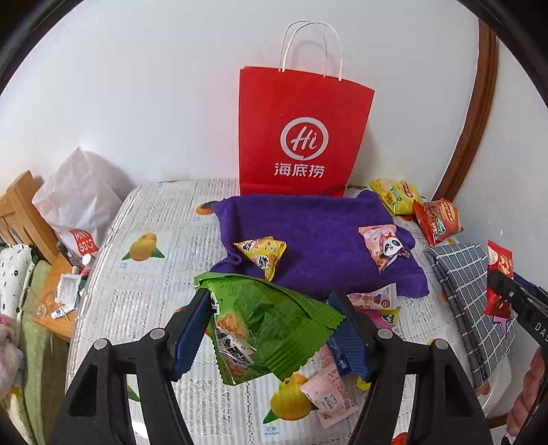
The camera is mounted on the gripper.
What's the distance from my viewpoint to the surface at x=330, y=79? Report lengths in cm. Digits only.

24.9

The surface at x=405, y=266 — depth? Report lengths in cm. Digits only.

32.2

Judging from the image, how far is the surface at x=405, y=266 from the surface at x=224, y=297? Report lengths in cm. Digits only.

34.8

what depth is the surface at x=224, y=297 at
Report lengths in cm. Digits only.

10.0

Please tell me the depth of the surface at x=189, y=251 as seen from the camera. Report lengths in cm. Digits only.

34.1

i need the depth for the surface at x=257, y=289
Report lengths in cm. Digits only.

9.8

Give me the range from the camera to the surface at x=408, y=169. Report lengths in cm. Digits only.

52.1

